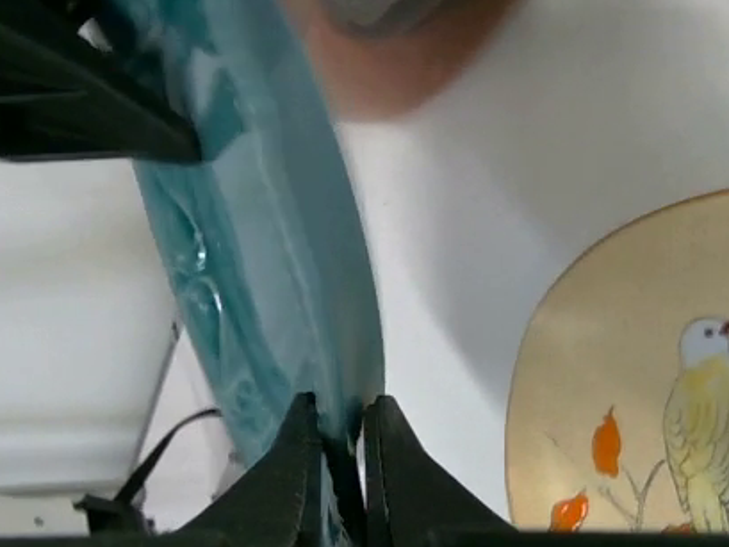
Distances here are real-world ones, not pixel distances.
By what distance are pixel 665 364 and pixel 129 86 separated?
0.713 feet

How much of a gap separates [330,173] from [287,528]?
95 millimetres

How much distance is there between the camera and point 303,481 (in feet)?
0.313

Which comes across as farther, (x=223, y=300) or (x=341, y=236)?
(x=223, y=300)

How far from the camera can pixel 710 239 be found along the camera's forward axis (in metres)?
0.250

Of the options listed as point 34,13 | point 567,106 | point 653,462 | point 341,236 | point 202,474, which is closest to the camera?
point 341,236

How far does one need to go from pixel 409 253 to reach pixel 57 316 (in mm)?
510

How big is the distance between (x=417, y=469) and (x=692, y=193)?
22.7cm

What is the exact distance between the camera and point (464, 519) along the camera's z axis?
0.081 m

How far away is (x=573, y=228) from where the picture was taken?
0.332 meters

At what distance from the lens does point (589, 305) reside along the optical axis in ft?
0.963

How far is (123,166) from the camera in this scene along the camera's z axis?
0.703 meters

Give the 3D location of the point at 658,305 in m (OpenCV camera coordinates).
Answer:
(0.115, 0.013, 0.273)

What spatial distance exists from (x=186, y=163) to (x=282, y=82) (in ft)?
0.197

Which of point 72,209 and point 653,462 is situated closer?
point 653,462

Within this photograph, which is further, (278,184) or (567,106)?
(567,106)

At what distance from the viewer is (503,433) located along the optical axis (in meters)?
0.358

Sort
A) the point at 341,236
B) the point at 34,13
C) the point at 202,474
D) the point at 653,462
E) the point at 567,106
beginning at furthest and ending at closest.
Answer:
1. the point at 202,474
2. the point at 567,106
3. the point at 653,462
4. the point at 34,13
5. the point at 341,236

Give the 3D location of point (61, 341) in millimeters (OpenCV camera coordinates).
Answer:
(-353, 79, 808)

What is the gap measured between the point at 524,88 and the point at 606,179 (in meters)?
0.078

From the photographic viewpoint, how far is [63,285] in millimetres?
765

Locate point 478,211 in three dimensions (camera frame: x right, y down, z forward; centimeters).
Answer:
(6.3, -3.4, 39.1)

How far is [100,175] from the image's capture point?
70.1cm
